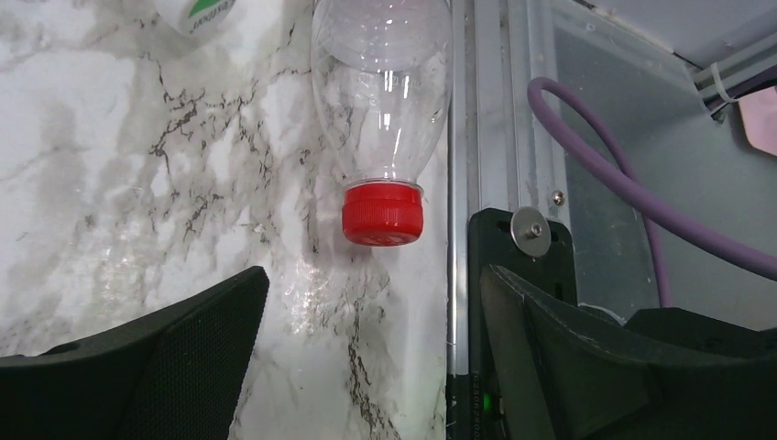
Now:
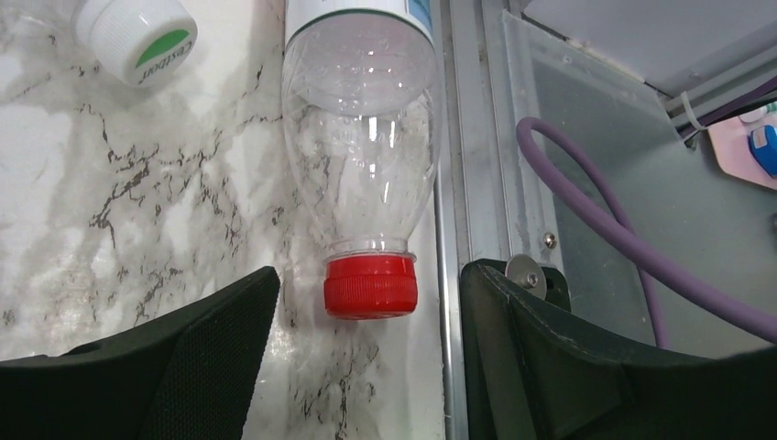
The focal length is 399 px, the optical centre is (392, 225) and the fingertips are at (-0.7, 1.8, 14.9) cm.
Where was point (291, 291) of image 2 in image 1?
[315, 222]
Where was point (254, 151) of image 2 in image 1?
[285, 99]
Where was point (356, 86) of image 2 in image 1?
[379, 45]
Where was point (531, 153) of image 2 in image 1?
[541, 110]
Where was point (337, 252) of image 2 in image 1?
[354, 182]
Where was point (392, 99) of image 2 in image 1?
[411, 57]
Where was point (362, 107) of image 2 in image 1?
[383, 64]
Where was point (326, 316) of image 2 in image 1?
[344, 240]
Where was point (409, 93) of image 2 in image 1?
[427, 50]
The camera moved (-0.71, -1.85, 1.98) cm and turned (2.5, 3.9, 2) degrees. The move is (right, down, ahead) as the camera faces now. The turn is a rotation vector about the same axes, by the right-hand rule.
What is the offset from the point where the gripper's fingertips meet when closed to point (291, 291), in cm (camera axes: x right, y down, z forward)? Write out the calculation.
In image 1: (315, 222)
Lens distortion: small
Without the rotation = (315, 222) rotated by (-2.5, -3.9, -2) degrees = (287, 243)
Shift in y = 243 − 291 = -48 px
Pixels from centre = 243 − 225 = 18 px
Depth = (focal length × move down − pixels from centre × move ahead) ÷ shift = (399 × (-1.85) − 18 × 1.98) ÷ (-48) = (-738.15 − 35.64) ÷ (-48) = -773.79 ÷ (-48) = 16.1 cm
Right of the camera = (x − centre x) × depth ÷ focal length = (291 − 392) × 16.1 ÷ 399 = -4.1 cm
Down from the camera = (y − centre y) × depth ÷ focal length = (291 − 225) × 16.1 ÷ 399 = 2.7 cm
From the fingertips = (right, down, depth) − fingertips = (-4.1, 2.7, 16.1) − (-0.7, 1.8, 14.9) = (-3.4, 0.9, 1.2) cm
Between the fingers? maybe
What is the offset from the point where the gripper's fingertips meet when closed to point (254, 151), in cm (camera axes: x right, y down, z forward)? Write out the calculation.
In image 1: (285, 99)
Lens distortion: small
Without the rotation = (285, 99) rotated by (-2.5, -3.9, -2) degrees = (253, 120)
Shift in y = 120 − 151 = -31 px
Pixels from centre = 120 − 225 = -105 px
Depth = (focal length × move down − pixels from centre × move ahead) ÷ shift = (399 × (-1.85) − (-105) × 1.98) ÷ (-31) = (-738.15 − (-207.9)) ÷ (-31) = -530.25 ÷ (-31) = 17.1 cm
Right of the camera = (x − centre x) × depth ÷ focal length = (254 − 392) × 17.1 ÷ 399 = -5.9 cm
Down from the camera = (y − centre y) × depth ÷ focal length = (151 − 225) × 17.1 ÷ 399 = -3.2 cm
From the fingertips = (right, down, depth) − fingertips = (-5.9, -3.2, 17.1) − (-0.7, 1.8, 14.9) = (-5.2, -5.0, 2.2) cm
Between the fingers? no
